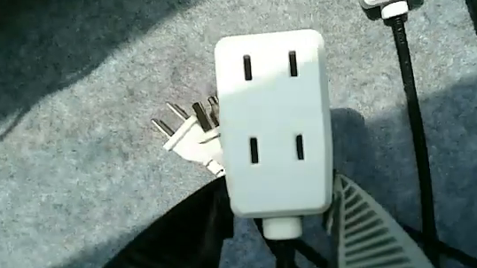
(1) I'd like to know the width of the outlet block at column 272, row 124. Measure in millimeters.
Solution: 32mm
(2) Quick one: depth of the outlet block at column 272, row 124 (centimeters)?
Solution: 11.4cm
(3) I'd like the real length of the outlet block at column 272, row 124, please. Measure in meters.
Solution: 0.054m
